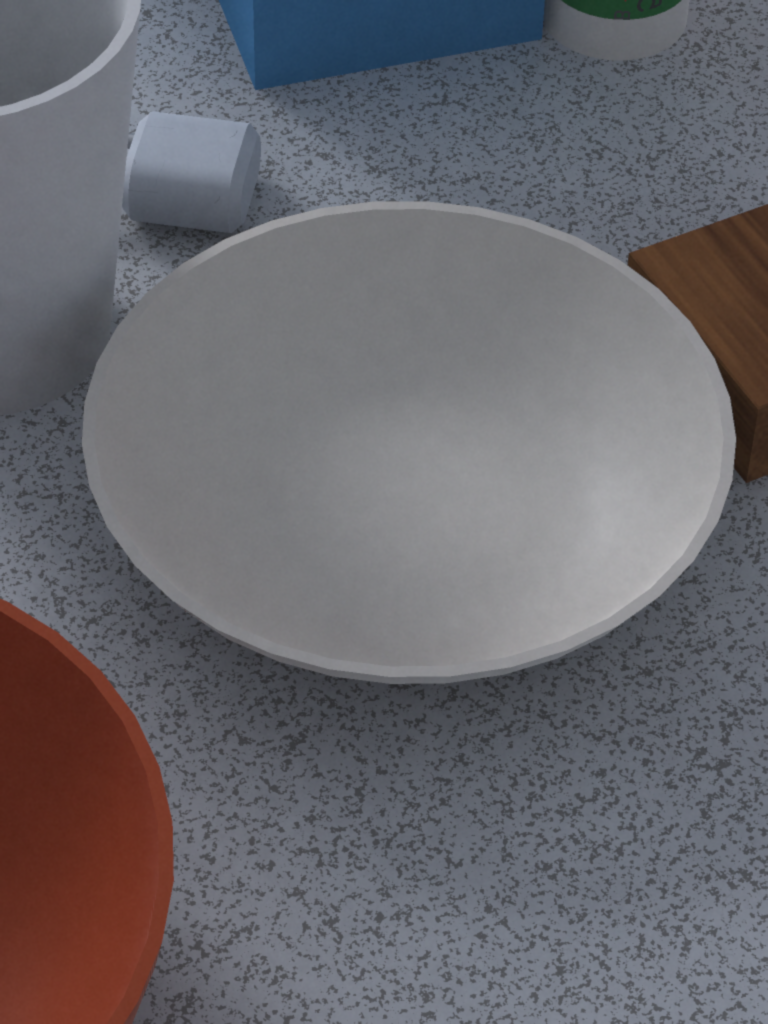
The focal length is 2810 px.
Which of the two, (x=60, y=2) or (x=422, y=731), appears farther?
(x=60, y=2)

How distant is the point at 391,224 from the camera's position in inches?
28.56

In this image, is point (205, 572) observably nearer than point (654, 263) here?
Yes

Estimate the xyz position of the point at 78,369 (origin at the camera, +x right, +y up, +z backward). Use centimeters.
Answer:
(-7.9, 3.7, -72.3)

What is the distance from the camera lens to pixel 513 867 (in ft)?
2.068

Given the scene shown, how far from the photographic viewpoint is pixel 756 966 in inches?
24.18

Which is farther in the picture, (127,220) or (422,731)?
(127,220)

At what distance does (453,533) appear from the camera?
69.1 cm

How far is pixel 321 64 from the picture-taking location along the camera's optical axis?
80.8 cm

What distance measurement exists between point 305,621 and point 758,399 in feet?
0.410

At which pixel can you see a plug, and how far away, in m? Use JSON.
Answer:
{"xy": [191, 171], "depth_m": 0.754}

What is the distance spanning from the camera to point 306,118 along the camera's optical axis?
2.624 ft

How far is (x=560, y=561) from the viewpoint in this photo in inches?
26.99

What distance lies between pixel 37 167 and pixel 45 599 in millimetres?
105

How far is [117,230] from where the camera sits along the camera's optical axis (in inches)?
27.80

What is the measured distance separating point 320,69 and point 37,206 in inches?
6.68

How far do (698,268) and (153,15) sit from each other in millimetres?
203

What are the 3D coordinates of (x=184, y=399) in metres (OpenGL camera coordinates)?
(-0.050, 0.028, -0.704)
